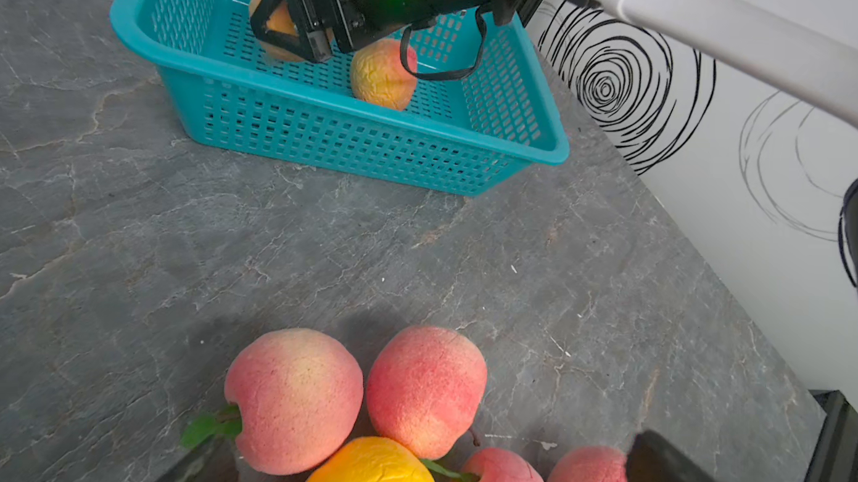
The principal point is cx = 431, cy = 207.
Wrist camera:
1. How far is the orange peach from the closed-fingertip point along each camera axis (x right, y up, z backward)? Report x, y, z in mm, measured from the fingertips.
(-124, 196, -246)
